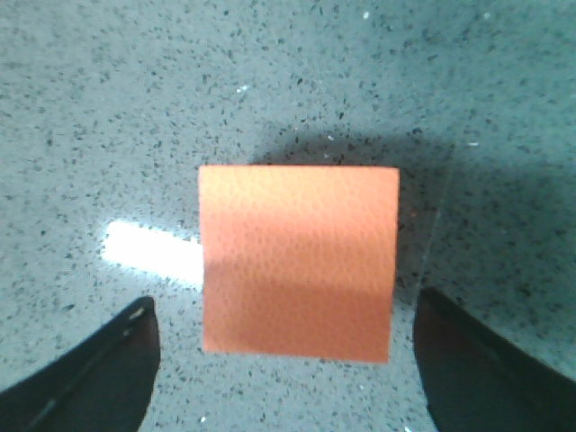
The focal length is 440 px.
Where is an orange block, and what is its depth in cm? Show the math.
Position in the image: (299, 238)
Endpoints: (204, 261), (394, 264)
Span in pixels = √((394 − 204)² + (264 − 261)²) = 190 px
True span ≈ 5.8 cm
Distance from the camera = focal length × true span ÷ span in pixels = 440 × 5.8 ÷ 190 = 13.4 cm
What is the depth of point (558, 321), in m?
0.187
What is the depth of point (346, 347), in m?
0.136
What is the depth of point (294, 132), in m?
0.194
